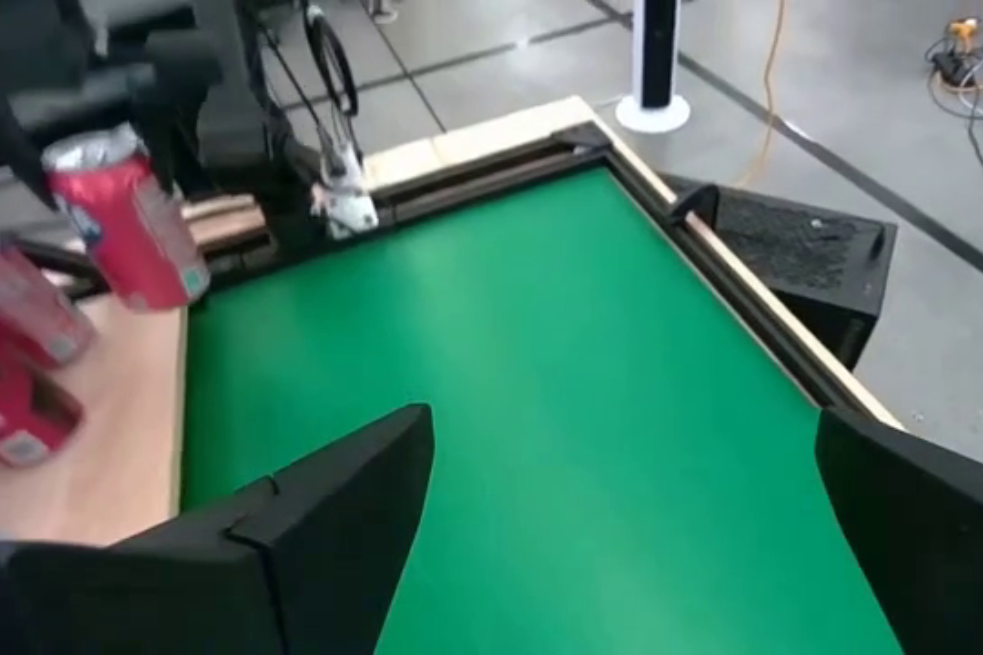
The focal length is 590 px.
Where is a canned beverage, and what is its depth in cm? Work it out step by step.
Pixel: (115, 202)
Edges: (85, 245), (168, 195)
Apparent size = √((168 - 85)² + (245 - 195)²) = 97 px
True size ≈ 6.4 cm
Depth = focal length × true size / apparent size = 590 × 6.4 / 97 = 38.9 cm
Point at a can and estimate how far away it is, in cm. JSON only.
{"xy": [33, 412], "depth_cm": 42.0}
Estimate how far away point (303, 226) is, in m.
0.64
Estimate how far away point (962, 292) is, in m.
1.73
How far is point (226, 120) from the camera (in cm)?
54.1
